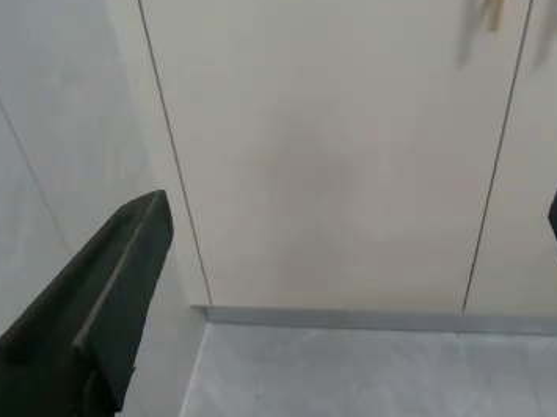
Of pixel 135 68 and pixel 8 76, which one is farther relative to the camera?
pixel 135 68

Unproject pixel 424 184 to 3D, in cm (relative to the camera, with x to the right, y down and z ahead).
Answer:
(18.5, -3.1, 63.4)

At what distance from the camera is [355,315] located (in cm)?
85.9

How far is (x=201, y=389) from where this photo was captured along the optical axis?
810 millimetres

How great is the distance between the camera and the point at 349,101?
0.57 m

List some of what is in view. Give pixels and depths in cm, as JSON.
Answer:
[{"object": "cabinet doors", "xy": [328, 127], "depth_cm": 59.8}]

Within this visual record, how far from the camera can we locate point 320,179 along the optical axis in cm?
64.2

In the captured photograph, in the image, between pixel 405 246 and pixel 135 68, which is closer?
pixel 135 68

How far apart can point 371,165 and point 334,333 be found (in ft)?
1.23

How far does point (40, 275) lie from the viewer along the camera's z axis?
0.44 metres

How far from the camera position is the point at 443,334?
85.9 centimetres

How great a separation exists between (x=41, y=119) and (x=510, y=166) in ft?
1.68

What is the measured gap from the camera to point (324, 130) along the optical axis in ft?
1.97

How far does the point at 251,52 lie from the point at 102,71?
0.15 metres

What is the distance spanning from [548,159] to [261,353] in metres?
0.55

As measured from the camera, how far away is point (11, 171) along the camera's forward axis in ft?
1.34

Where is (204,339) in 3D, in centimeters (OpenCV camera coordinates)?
(-12.8, 22.6, 87.6)

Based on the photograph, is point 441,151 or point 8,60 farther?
point 441,151
